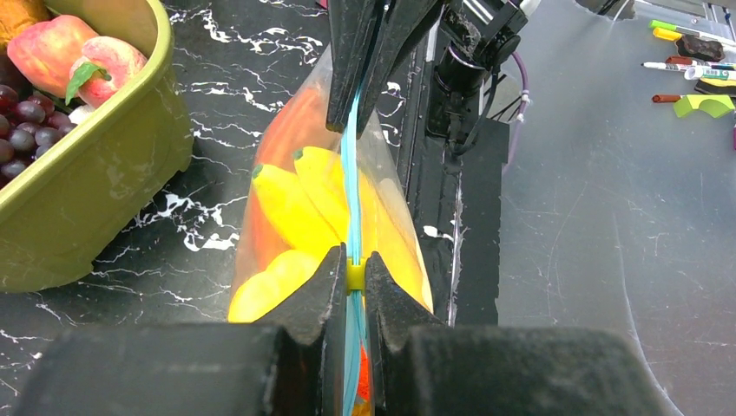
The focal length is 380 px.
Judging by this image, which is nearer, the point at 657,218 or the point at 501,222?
the point at 501,222

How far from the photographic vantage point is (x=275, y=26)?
0.52m

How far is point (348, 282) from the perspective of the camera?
128 mm

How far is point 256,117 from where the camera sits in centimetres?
46.1

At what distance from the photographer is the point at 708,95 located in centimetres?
56.1

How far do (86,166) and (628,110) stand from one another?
681 millimetres

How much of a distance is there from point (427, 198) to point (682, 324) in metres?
0.34

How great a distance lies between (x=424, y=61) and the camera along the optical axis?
1.746 ft

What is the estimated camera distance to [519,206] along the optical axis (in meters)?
0.47

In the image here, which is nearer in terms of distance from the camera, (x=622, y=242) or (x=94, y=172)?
(x=94, y=172)

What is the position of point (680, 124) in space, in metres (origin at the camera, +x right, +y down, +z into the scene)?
(0.487, -0.134, 0.566)

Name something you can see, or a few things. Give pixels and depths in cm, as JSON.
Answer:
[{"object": "teal zipper", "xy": [351, 195], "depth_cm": 15.2}]

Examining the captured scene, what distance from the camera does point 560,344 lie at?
0.107 feet

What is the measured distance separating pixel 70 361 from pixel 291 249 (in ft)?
0.55

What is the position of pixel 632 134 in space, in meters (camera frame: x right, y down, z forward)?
(0.397, -0.113, 0.543)

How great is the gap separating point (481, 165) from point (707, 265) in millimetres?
323

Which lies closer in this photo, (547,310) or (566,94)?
(547,310)

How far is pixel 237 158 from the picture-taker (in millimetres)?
437
